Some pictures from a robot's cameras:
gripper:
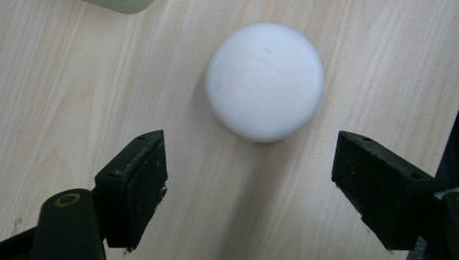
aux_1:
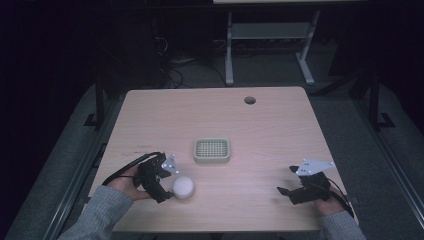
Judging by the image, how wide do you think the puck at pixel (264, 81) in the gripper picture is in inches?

2.4 in

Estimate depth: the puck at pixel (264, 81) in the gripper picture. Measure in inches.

4.8 in

